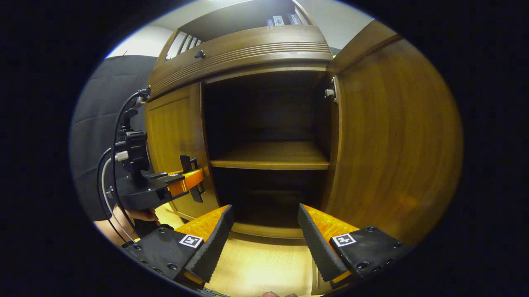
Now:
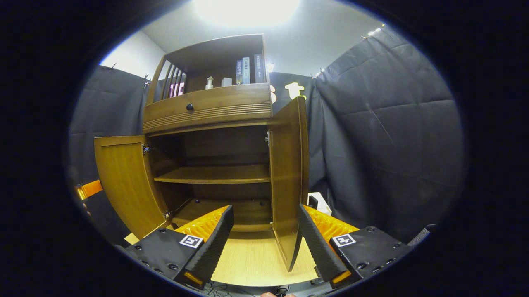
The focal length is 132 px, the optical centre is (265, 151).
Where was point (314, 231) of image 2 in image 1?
on the gripper
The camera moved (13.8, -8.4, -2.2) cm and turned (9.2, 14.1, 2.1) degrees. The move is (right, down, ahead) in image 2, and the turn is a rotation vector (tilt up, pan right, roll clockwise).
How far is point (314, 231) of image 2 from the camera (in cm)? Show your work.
Match in image 1: it moves with the camera, so can't triangulate
Depth by eye ≈ 8.5 cm
